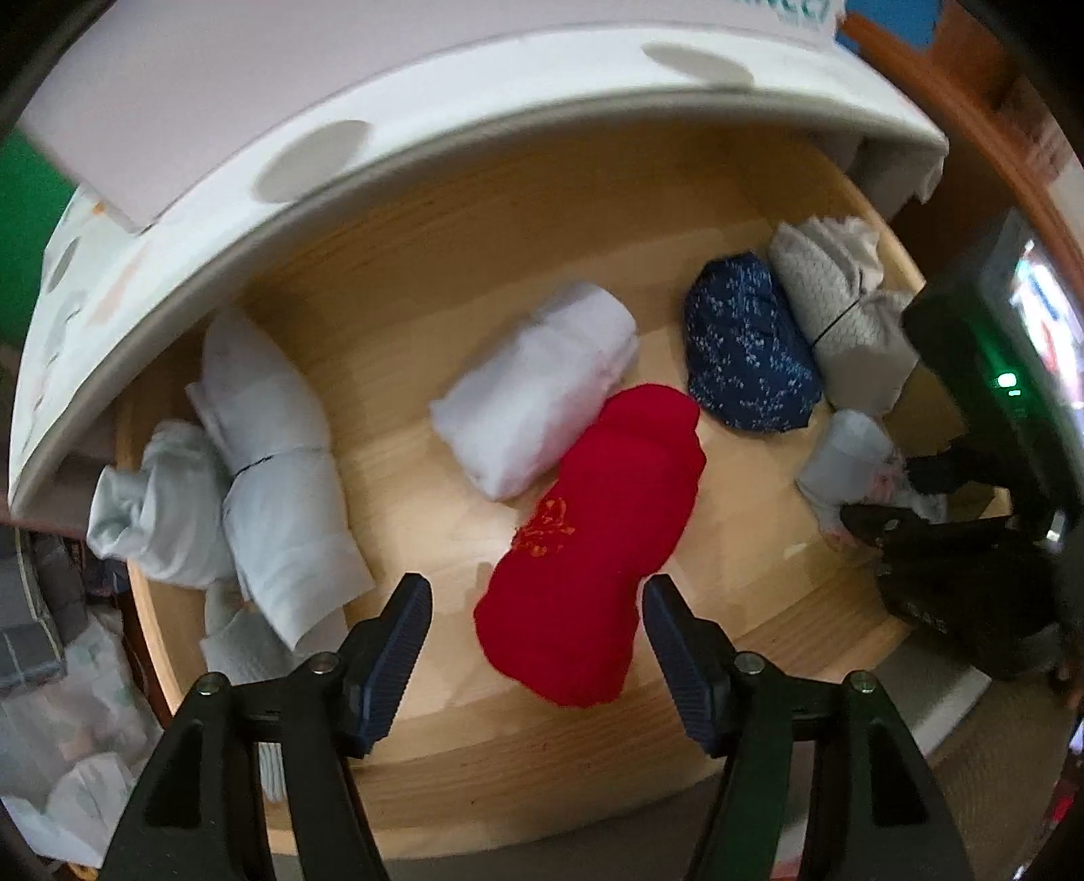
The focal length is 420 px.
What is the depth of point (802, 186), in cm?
16.7
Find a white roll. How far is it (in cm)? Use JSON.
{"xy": [536, 394], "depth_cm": 14.9}
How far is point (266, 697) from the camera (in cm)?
6.3
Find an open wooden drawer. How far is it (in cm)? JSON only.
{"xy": [421, 766], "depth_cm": 15.9}
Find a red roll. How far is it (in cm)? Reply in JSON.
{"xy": [603, 522], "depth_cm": 13.2}
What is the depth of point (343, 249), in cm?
21.1
